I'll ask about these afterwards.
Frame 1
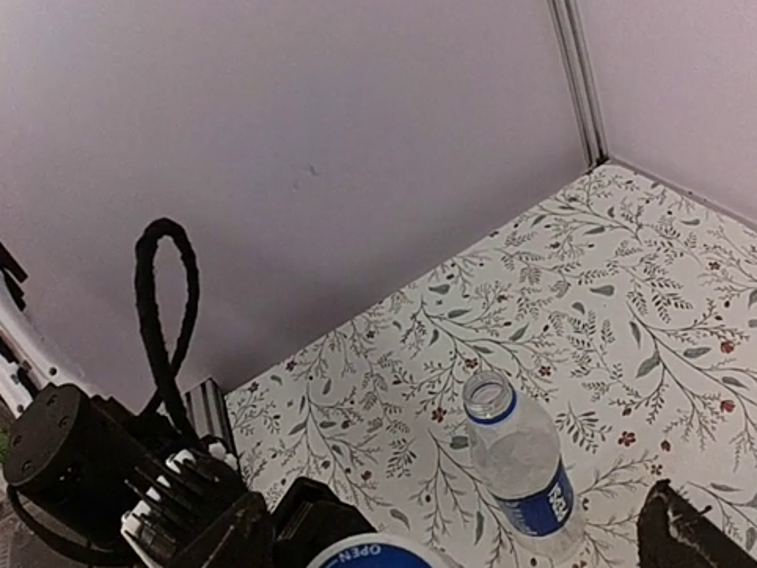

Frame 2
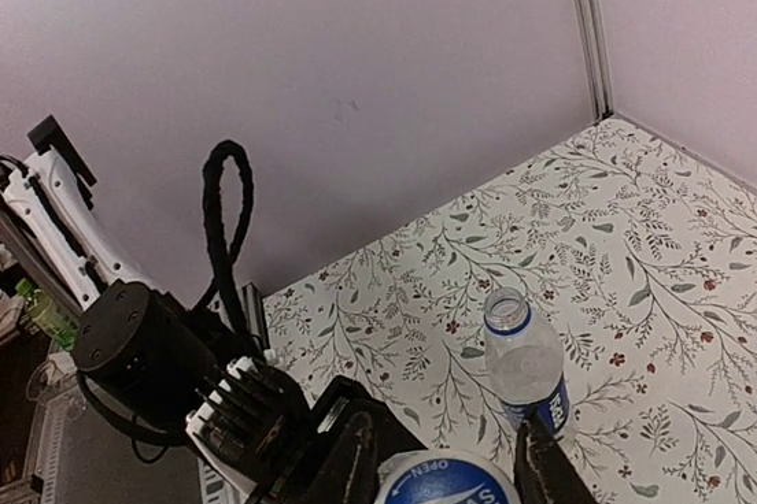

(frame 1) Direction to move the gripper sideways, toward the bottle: right.
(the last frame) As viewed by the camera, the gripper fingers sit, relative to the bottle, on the left.
